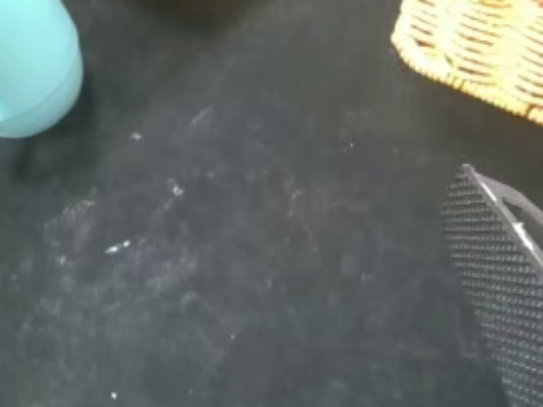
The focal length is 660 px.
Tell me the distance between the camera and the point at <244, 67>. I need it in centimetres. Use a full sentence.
From the viewpoint of this photo, the point at <244, 67> is 31.8 centimetres away.
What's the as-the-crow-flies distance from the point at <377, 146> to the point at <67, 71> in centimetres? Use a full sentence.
The distance from the point at <377, 146> to the point at <67, 71> is 14.7 centimetres.
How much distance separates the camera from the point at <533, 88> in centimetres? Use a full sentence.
The point at <533, 88> appears at a camera distance of 26.6 centimetres.
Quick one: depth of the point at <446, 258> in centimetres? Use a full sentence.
Along the camera's viewing axis, the point at <446, 258> is 25.8 centimetres out.
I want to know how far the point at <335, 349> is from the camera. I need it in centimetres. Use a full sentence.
The distance between the lens and the point at <335, 349> is 24.7 centimetres.
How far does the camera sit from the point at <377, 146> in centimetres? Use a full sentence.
The point at <377, 146> has a depth from the camera of 28.6 centimetres.
